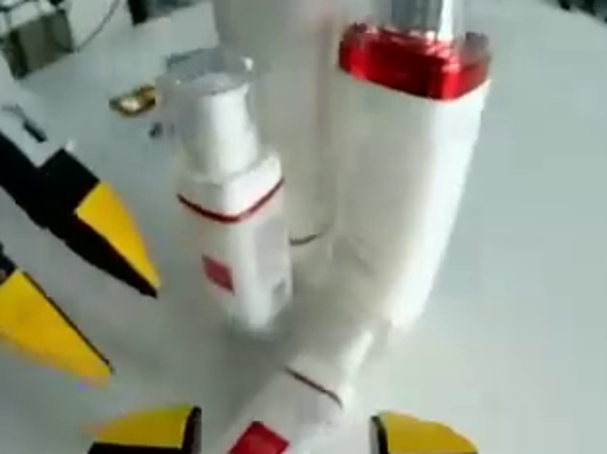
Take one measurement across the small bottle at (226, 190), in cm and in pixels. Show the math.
Real size ≈ 3.4 cm
Endpoints: (177, 198), (282, 182)
Size in pixels = √((282 − 177)² + (198 − 182)²) = 106 px
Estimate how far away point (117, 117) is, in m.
0.346
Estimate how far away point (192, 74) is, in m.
0.106
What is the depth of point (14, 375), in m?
0.162
